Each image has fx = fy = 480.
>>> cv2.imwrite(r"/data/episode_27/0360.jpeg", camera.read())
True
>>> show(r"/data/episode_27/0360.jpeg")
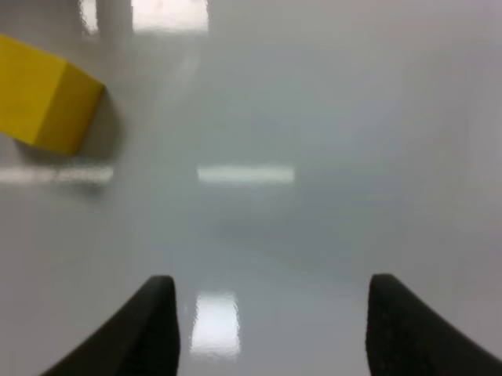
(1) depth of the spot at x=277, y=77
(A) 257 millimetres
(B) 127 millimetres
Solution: A
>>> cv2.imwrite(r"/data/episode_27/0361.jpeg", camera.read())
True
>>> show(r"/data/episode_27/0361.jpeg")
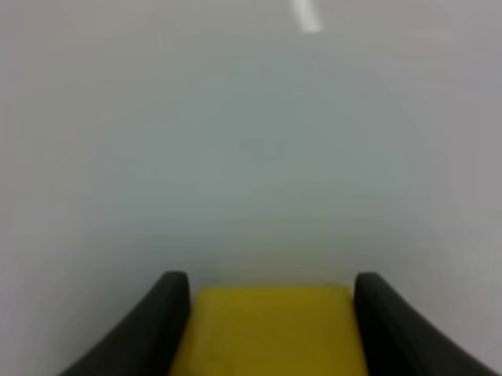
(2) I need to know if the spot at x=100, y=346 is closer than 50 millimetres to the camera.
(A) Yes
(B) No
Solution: B
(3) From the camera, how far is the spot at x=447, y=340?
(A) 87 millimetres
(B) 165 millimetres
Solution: A
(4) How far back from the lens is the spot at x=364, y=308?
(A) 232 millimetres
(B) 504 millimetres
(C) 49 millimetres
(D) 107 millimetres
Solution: D
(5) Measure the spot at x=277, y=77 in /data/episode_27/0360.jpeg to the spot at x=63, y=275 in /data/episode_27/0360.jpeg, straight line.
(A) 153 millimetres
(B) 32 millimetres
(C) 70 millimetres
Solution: A
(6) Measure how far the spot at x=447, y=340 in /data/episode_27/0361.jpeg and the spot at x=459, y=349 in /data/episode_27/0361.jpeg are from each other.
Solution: 3 millimetres.
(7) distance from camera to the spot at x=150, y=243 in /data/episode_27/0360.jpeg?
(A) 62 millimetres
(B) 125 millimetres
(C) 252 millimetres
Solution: C
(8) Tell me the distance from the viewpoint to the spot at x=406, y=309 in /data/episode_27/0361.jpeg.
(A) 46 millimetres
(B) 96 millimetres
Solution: B
